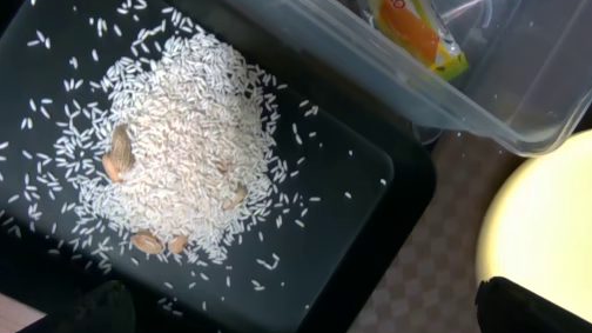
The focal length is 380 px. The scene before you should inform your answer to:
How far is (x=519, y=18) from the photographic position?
0.249 meters

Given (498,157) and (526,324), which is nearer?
(526,324)

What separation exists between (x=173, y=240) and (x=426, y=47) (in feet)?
0.670

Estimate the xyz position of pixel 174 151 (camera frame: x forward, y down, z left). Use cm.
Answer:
(24.0, -1.0, 7.6)

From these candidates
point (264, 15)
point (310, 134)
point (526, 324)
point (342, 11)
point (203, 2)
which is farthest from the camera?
point (310, 134)

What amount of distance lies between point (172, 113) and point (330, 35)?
11.8 centimetres

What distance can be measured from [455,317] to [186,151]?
233 millimetres

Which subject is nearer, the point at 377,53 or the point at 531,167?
the point at 377,53

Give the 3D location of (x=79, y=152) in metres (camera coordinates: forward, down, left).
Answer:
(0.232, -0.009, 0.131)

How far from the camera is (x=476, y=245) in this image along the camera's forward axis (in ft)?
0.935

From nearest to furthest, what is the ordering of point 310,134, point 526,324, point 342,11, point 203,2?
point 526,324 → point 342,11 → point 203,2 → point 310,134

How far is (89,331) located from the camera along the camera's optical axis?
0.081 meters

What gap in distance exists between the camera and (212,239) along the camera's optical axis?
25.0cm

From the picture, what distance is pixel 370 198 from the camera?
0.874 ft

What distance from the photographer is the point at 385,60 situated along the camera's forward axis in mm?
155

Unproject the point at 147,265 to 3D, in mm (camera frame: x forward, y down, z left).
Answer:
(246, 63, 95)

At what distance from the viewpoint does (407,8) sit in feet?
0.781

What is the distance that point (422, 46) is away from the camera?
0.242 m

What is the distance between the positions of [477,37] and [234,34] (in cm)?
16.6

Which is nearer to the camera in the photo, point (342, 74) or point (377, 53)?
point (377, 53)

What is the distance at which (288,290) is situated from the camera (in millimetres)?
264

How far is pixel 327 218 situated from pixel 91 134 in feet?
0.520

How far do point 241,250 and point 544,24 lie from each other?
232 millimetres
